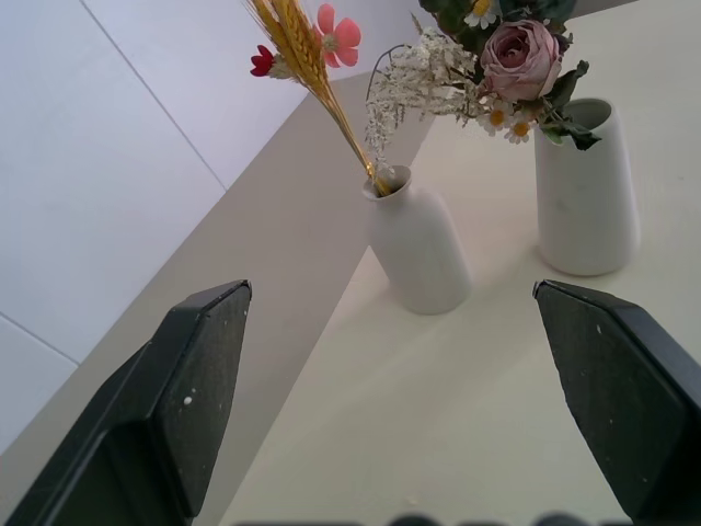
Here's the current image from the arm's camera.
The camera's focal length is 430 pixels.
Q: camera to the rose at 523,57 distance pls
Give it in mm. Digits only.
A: 222
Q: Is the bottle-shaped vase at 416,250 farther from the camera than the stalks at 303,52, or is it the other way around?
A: bottle-shaped vase
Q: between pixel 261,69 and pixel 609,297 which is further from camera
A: pixel 261,69
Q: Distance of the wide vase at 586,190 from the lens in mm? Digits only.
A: 319
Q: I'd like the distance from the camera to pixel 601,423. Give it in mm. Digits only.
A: 79
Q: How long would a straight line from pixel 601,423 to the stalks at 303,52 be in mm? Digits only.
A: 309
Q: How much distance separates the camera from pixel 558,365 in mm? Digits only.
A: 94
